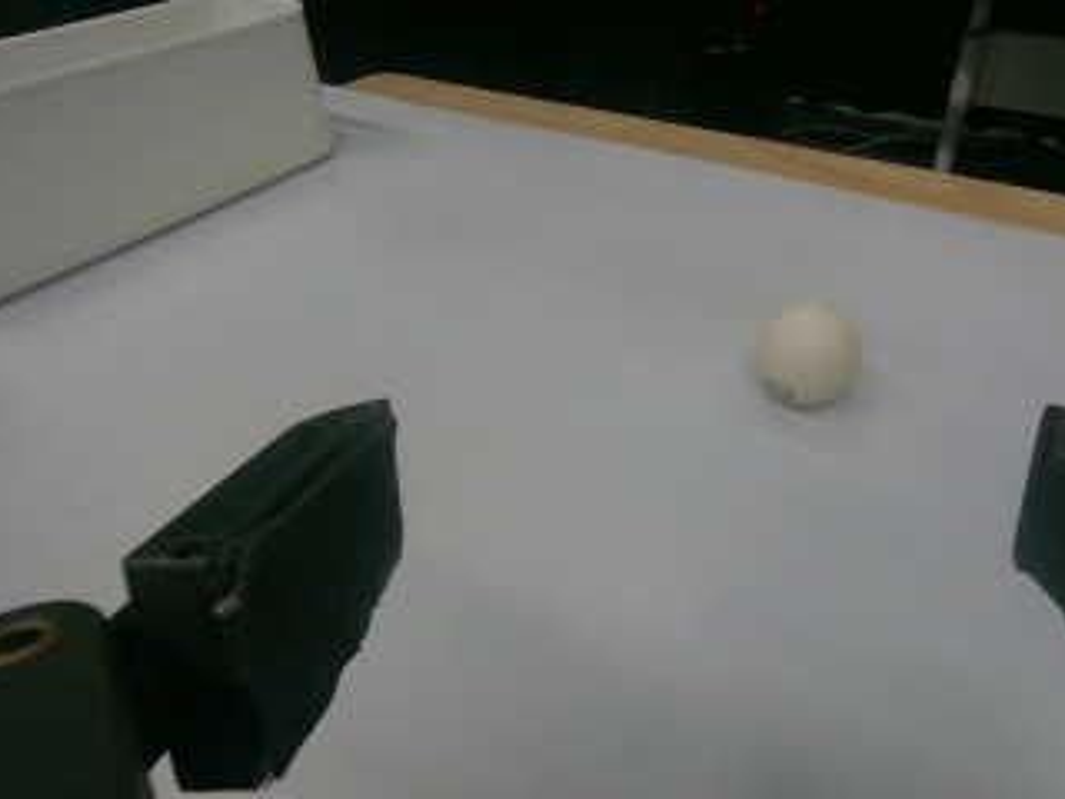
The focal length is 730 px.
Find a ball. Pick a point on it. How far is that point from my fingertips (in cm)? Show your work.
Where the fingertips would meet: at (691, 440), depth ~ 11.2 cm
Ball: at (813, 354), depth ~ 27.0 cm
Forward = object depth - fingertip depth = 27.0 - 11.2 = 15.8 cm
Right of the fingertips ~ 5.8 cm
Down from the fingertips ~ -2.3 cm
Straight-line distance = sqrt(forward**2 + right**2 + down**2) = sqrt(15.8**2 + 5.8**2 + (-2.3)**2) = 17.0 cm
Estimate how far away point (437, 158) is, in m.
0.500
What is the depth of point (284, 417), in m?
0.300
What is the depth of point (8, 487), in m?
0.275
